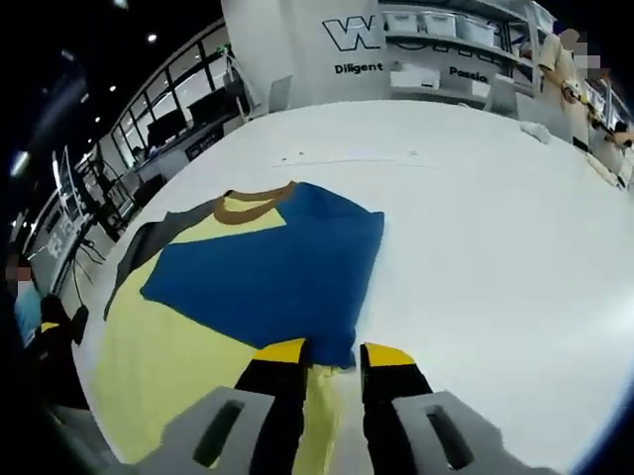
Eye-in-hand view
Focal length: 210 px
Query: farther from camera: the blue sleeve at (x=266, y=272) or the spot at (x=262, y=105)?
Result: The spot at (x=262, y=105).
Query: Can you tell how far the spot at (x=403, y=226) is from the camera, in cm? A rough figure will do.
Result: 20 centimetres.
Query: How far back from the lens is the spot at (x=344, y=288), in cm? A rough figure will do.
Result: 16 centimetres.
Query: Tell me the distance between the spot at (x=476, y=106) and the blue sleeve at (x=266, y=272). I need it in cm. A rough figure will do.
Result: 229 centimetres.
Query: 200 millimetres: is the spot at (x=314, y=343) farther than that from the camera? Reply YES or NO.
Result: NO.
